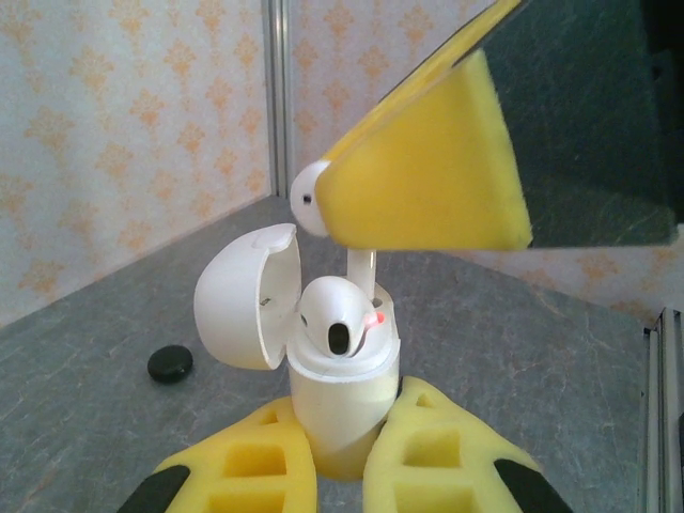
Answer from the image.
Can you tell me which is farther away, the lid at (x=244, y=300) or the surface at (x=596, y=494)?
surface at (x=596, y=494)

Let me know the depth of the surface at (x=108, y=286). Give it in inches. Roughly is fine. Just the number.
24

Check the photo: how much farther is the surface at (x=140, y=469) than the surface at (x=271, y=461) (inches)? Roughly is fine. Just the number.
13

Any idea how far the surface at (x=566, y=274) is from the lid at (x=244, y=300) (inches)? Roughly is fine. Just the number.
29

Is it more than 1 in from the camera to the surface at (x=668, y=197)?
Yes

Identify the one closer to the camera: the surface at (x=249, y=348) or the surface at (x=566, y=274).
surface at (x=249, y=348)

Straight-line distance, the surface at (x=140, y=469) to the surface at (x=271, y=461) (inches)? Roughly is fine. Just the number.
16

